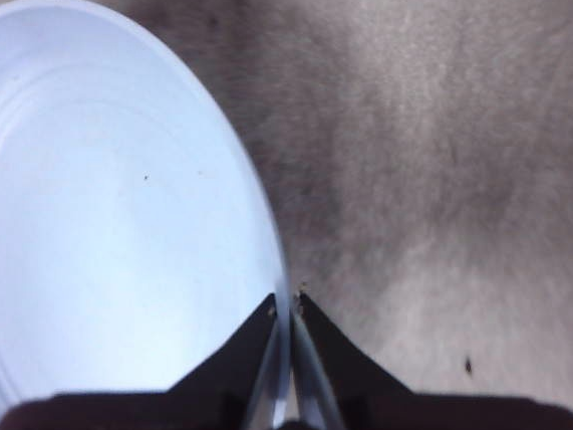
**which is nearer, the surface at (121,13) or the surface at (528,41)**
The surface at (528,41).

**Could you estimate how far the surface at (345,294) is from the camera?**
17 cm.

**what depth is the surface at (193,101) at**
15 cm.

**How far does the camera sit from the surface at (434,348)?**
16 cm.

